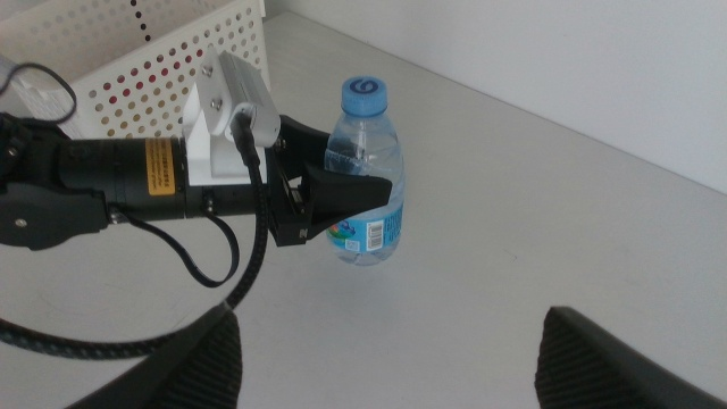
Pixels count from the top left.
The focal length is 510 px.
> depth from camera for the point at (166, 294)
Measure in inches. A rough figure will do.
about 19 in
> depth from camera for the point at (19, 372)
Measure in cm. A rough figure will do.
about 44 cm
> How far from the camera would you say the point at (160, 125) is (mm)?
about 574 mm
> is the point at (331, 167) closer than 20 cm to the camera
no
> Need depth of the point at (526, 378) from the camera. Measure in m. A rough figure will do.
about 0.41 m
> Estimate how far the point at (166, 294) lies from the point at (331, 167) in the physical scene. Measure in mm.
about 217 mm
